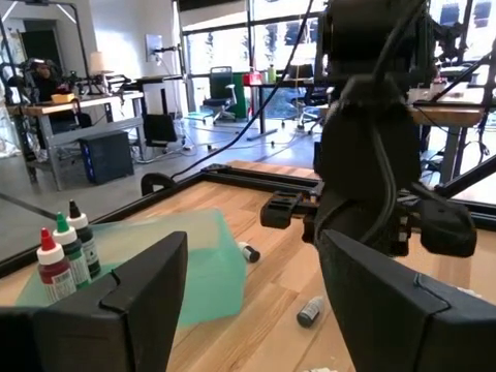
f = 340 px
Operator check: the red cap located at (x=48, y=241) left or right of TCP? Left
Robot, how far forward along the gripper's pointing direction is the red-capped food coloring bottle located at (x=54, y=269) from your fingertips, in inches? Roughly 9 in
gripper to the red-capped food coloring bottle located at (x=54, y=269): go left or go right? Left
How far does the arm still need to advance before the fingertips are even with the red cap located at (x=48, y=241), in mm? Roughly 244 mm
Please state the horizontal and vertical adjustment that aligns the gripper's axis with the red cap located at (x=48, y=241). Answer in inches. Left by 9 in, down by 5 in
